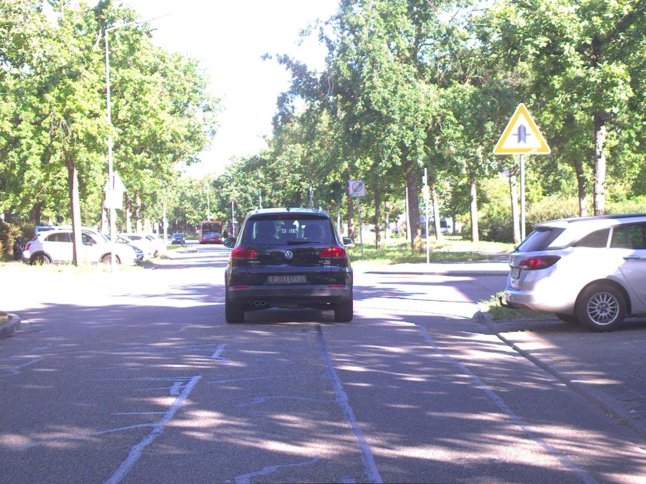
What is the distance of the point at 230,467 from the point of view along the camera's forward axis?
849 cm

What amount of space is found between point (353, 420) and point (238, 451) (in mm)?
1528

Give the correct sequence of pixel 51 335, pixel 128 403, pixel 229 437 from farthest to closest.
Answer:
pixel 51 335, pixel 128 403, pixel 229 437

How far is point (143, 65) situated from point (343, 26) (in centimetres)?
739

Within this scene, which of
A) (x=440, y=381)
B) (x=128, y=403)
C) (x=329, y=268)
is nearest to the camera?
(x=128, y=403)

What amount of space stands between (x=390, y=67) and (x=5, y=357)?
1223 inches

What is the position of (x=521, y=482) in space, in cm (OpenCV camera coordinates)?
(117, 141, 812)

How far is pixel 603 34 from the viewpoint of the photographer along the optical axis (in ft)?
66.8

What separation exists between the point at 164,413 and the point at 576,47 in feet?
35.3

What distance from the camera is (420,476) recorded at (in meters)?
8.25

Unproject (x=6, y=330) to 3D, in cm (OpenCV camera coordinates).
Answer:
(-467, 129, 2047)

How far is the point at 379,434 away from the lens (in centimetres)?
988

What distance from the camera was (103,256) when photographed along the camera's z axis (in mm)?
51963

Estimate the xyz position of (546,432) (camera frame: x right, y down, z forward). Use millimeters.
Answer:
(1619, 1374, 9982)

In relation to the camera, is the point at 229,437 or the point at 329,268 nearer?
the point at 229,437

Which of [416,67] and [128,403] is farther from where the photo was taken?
[416,67]

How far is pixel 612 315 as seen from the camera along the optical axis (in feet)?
57.6

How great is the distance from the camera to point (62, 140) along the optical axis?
46194 mm

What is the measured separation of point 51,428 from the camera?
10437mm

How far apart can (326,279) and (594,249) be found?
3.66 m

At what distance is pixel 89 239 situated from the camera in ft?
163

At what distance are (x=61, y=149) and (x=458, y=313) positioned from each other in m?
30.0

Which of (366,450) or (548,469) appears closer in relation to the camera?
(548,469)
